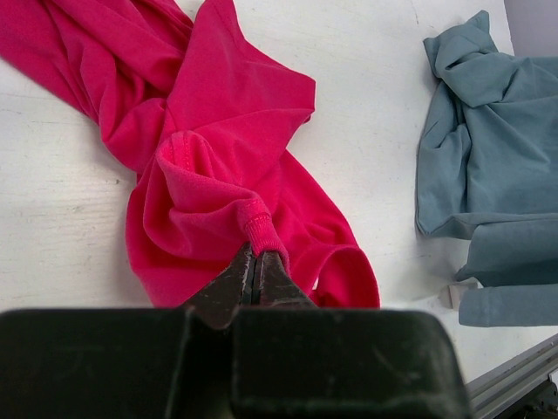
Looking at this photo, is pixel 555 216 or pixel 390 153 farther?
pixel 390 153

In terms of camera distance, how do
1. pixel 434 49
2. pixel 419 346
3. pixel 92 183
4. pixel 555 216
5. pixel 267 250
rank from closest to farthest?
pixel 419 346
pixel 267 250
pixel 92 183
pixel 555 216
pixel 434 49

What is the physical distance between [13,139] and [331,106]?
27.1cm

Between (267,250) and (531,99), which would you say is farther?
(531,99)

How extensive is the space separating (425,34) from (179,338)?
545 millimetres

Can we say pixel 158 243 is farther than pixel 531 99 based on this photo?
No

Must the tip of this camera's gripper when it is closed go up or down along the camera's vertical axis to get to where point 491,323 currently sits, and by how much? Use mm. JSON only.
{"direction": "down", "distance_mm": 82}

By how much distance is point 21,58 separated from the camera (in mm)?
213

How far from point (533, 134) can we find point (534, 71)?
10.0 centimetres

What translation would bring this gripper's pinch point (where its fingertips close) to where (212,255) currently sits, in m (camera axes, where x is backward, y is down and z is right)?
(-0.036, 0.006, -0.027)

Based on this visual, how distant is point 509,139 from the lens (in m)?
0.444

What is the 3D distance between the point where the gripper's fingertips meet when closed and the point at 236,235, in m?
0.017

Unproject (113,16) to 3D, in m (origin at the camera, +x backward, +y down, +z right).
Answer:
(-0.220, -0.128, -0.103)

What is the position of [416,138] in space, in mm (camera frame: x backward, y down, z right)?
(-420, -92, 177)

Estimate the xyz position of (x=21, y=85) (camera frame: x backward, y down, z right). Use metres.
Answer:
(-0.216, -0.081, -0.160)

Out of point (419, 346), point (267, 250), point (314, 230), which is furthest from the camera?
point (314, 230)

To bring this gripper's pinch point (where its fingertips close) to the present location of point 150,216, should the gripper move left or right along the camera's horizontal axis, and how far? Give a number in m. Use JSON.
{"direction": "left", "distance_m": 0.067}

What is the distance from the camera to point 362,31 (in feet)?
1.297

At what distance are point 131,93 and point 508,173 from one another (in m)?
0.460

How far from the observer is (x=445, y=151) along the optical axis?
1.364 feet

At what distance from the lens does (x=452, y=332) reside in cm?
40.0

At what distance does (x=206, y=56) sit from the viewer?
0.239 m

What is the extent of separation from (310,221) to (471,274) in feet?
0.713

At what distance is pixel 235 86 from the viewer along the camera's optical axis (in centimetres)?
25.7

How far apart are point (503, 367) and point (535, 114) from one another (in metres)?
0.339

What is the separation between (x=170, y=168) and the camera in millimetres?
174

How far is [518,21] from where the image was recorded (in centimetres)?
65.5
